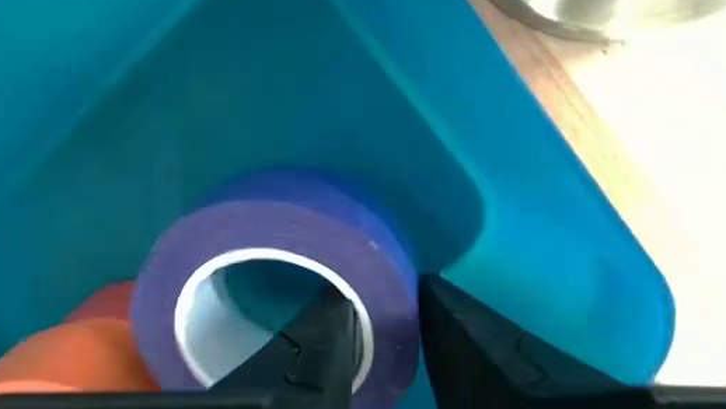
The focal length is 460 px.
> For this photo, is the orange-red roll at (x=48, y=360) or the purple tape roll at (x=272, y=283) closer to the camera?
the orange-red roll
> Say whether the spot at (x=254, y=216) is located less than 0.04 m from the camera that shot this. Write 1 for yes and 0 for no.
0
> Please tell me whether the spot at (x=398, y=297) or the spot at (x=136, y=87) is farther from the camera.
the spot at (x=136, y=87)
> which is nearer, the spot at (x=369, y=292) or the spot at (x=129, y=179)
the spot at (x=369, y=292)
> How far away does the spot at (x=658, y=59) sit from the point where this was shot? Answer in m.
0.132 m
